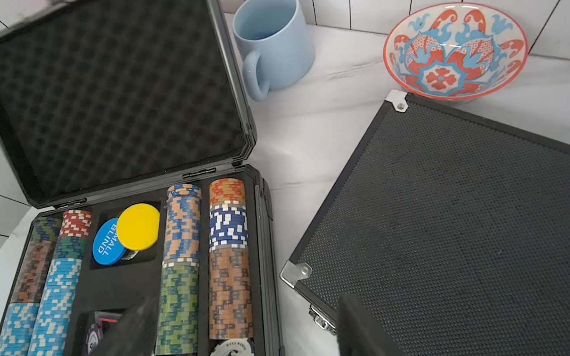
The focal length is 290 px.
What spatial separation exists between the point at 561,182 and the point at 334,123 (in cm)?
20.6

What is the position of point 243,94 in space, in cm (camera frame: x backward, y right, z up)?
(-30.1, -4.5, 8.3)

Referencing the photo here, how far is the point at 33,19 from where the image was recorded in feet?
0.907

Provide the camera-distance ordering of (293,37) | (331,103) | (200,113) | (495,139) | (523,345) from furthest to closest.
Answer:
(331,103) > (293,37) > (200,113) > (495,139) > (523,345)

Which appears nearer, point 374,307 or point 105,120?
point 374,307

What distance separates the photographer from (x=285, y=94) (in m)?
0.419

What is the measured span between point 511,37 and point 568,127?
0.099 meters

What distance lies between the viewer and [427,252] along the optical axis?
25.4 centimetres

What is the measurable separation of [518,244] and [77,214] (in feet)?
1.436

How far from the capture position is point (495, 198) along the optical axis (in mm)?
257

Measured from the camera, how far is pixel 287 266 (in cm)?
27.3

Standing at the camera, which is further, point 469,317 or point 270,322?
point 270,322

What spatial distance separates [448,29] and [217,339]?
382 millimetres

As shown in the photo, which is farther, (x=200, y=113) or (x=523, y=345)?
(x=200, y=113)

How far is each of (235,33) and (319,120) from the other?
0.504 feet

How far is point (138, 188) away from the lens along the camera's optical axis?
1.129ft

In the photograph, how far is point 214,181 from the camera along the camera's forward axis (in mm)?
318

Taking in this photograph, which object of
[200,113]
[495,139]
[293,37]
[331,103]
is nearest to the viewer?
[495,139]

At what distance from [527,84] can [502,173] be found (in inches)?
5.96

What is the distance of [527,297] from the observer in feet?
0.762

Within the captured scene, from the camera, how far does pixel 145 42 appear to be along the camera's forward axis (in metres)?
0.281

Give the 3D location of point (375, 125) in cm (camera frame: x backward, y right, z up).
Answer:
(-29.8, 8.6, 4.9)

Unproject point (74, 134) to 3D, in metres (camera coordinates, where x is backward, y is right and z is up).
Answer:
(-0.332, -0.263, 0.050)
